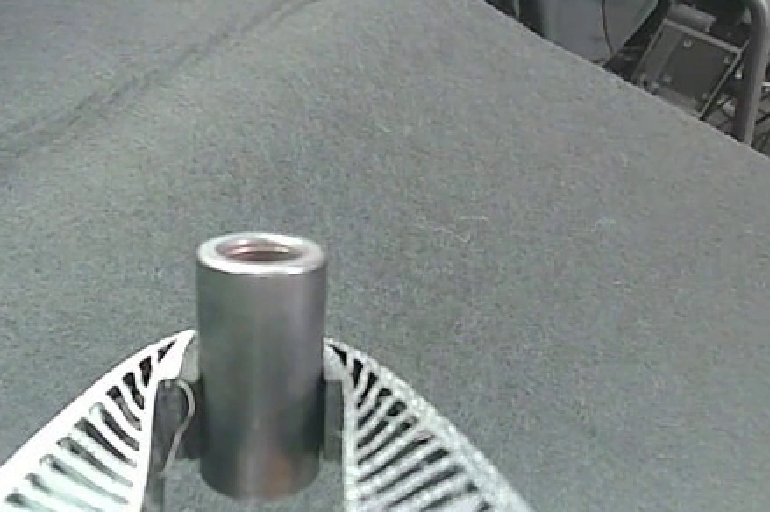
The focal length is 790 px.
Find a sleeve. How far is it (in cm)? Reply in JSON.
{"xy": [262, 330], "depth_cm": 11.5}
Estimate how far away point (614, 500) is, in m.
0.26
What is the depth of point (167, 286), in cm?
28.5
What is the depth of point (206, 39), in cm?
39.5
